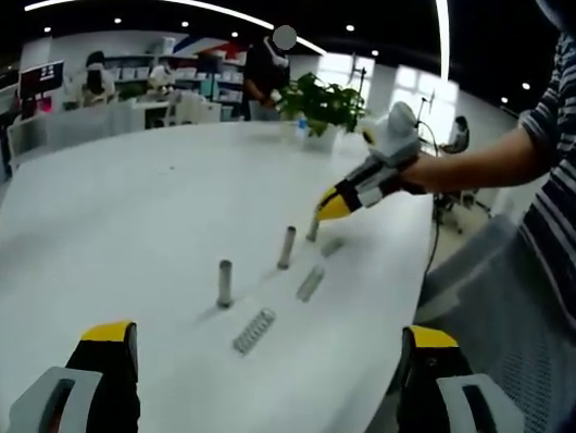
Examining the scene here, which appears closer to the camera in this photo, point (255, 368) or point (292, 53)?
point (255, 368)

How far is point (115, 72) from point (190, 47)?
1769 mm

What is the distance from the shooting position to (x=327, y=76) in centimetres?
460.3

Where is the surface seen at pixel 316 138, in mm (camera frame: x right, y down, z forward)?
(122, -323, 919)

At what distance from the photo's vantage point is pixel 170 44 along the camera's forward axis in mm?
3416

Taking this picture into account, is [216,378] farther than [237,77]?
No

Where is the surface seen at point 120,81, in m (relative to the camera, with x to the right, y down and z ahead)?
(-3.260, -2.721, 3.056)

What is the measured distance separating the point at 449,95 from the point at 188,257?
16.717ft

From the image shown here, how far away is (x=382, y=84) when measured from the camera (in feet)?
13.297

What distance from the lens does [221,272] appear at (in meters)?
0.196

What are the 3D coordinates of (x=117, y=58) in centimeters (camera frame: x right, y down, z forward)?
(-327.9, -317.2, 277.7)

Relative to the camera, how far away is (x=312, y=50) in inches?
178.52

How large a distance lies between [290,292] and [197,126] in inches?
44.40

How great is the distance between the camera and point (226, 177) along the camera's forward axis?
522mm

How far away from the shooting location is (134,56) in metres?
2.991

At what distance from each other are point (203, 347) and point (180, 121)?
3001 millimetres

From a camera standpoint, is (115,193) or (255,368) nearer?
(255,368)

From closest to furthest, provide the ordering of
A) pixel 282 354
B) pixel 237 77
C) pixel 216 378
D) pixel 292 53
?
pixel 216 378 → pixel 282 354 → pixel 237 77 → pixel 292 53

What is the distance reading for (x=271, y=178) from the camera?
1.854 feet

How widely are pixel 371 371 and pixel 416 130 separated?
0.954ft

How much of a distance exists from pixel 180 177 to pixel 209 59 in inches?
162.56

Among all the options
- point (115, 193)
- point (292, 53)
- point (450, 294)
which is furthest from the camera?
point (292, 53)

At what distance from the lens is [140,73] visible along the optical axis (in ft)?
10.729
